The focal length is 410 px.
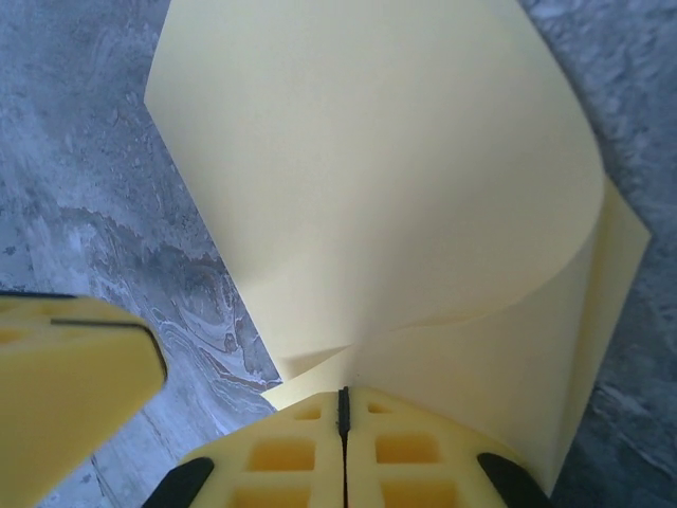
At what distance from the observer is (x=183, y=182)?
13.1 cm

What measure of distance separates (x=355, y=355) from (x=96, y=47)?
0.15 metres

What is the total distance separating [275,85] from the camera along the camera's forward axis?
0.283 feet

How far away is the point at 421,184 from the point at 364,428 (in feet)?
0.14

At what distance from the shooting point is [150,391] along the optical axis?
9.1 centimetres

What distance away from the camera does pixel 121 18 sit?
0.437 feet

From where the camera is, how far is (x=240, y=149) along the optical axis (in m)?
0.10

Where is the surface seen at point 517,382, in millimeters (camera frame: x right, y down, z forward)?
(27, 19, 62)

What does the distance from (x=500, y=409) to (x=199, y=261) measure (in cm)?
10.5

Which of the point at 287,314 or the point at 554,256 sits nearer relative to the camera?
the point at 554,256

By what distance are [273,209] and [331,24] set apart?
0.04m

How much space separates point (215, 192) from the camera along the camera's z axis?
117 mm

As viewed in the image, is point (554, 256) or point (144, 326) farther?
point (144, 326)

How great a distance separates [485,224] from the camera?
61mm

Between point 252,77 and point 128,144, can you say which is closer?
point 252,77

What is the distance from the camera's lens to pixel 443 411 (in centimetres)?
7.4

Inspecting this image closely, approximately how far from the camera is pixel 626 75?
44mm

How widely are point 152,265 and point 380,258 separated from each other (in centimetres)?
12.9

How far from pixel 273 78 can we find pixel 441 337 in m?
0.06

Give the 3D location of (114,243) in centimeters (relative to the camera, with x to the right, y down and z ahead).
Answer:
(-11.4, -0.5, 20.7)

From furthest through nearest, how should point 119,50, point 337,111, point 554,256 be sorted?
point 119,50
point 337,111
point 554,256

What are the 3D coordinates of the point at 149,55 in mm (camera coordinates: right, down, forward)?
(-58, -61, 125)

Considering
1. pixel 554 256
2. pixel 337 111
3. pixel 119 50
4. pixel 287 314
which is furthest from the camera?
pixel 119 50
